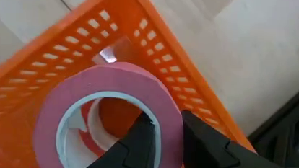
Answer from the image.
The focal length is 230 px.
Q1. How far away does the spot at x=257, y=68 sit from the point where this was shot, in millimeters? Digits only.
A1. 162

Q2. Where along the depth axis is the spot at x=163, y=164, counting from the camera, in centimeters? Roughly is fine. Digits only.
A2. 9

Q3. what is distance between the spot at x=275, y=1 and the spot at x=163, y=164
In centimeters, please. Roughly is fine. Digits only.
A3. 13

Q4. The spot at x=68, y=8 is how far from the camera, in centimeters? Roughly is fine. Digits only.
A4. 15

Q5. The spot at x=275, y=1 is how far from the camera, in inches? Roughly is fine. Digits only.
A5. 6

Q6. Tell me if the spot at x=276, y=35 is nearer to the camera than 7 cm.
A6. no

